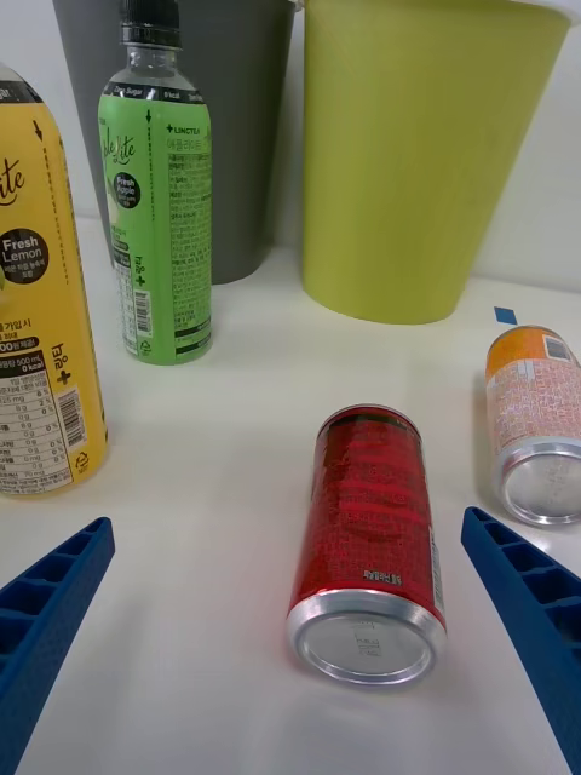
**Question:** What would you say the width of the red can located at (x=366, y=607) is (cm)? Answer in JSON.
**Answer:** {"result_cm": 4.7}

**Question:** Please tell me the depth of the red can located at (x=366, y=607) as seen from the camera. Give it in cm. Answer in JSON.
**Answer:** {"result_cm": 14.1}

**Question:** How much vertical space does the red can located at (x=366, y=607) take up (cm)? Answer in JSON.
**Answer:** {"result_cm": 5.3}

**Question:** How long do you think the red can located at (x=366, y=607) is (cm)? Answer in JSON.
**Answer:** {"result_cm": 11.0}

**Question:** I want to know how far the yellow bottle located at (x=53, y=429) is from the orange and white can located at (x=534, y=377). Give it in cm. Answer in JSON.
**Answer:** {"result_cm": 24.9}

